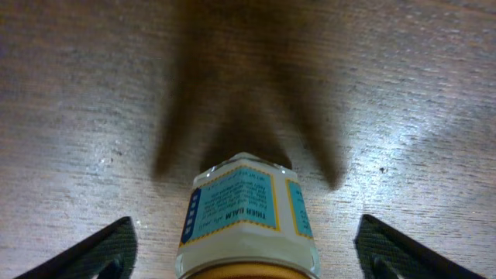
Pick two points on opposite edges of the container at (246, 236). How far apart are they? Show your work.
Physical size ≈ 3.8 cm
Edges: (186, 215), (307, 215)
Size in pixels = 307 - 186 = 121 px
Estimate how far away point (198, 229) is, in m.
0.070
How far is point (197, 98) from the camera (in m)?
0.081
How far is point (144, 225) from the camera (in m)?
0.117
